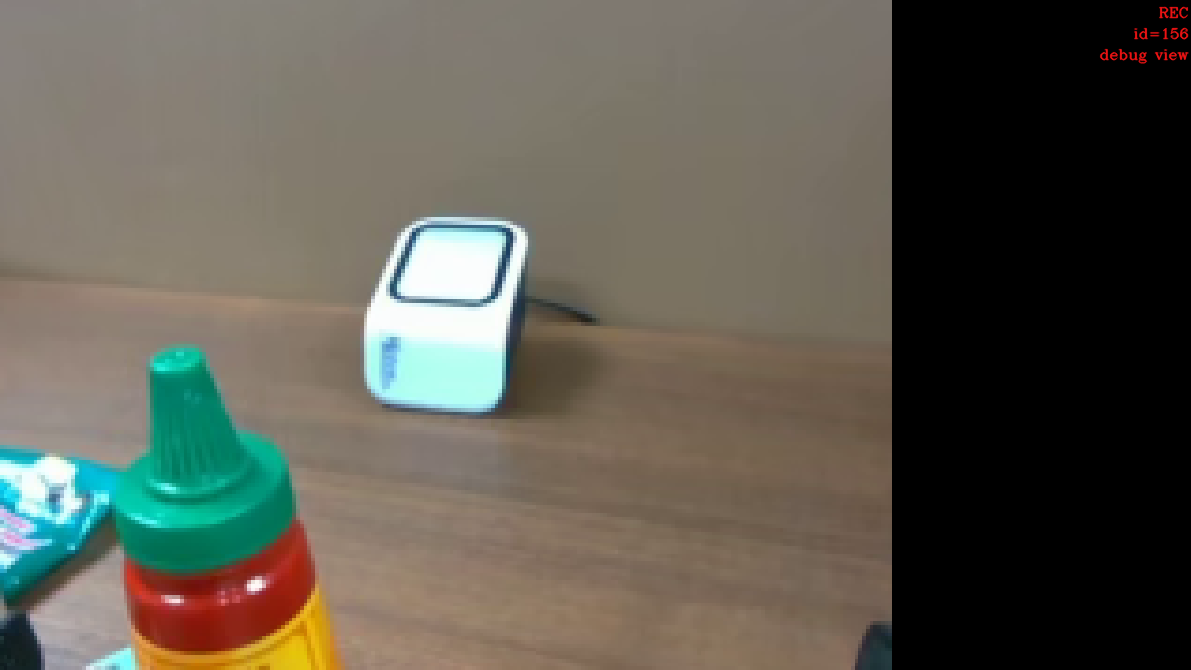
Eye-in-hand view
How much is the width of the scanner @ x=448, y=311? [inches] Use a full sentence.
The scanner @ x=448, y=311 is approximately 3.7 inches in width.
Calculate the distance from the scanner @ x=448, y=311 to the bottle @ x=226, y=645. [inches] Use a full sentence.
The 3D distance between the scanner @ x=448, y=311 and the bottle @ x=226, y=645 comes to 13.5 inches.
